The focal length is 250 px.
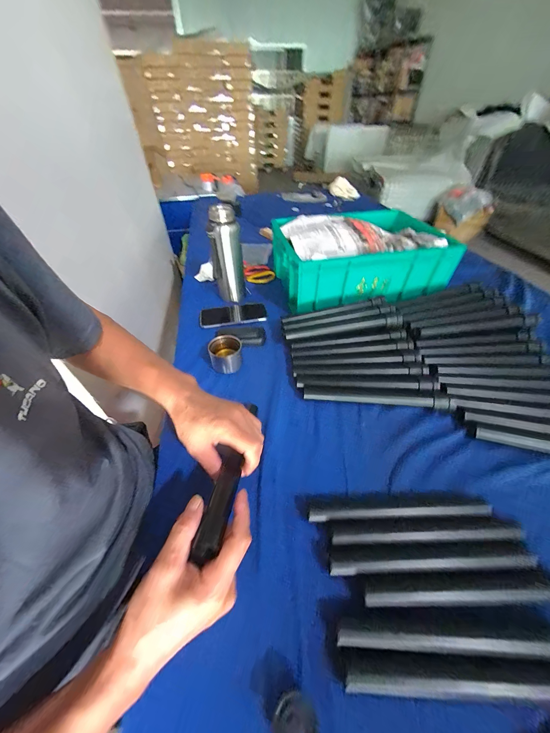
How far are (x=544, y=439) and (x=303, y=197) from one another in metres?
1.477

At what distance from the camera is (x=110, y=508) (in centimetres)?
28.4

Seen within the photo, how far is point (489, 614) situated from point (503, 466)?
0.612 feet

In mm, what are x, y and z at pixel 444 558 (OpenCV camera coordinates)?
(185, 210, 276)

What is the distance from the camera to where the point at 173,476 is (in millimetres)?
375

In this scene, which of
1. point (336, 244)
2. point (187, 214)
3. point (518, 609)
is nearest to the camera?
point (518, 609)

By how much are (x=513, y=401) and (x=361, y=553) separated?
36.2 cm

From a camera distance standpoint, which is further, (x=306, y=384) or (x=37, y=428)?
(x=306, y=384)

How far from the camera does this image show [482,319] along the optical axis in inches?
21.01

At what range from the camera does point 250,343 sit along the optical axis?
1.817ft

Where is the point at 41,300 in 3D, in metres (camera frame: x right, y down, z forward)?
(-0.214, -0.060, 0.232)

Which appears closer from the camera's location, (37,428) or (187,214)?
(37,428)

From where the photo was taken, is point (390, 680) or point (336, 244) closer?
point (390, 680)

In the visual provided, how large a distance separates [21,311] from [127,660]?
11.37 inches

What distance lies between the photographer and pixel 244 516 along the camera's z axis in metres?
0.250

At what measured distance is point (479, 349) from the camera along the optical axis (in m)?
0.507

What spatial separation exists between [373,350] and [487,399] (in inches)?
7.88

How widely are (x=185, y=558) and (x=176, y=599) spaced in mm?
27

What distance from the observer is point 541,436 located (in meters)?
0.373

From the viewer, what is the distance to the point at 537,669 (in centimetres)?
21.8

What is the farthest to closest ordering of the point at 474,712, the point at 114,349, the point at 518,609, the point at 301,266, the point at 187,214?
the point at 187,214, the point at 301,266, the point at 114,349, the point at 518,609, the point at 474,712

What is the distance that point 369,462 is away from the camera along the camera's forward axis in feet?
1.210

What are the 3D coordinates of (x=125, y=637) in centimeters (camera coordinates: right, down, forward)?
(-11.8, 21.5, 20.0)
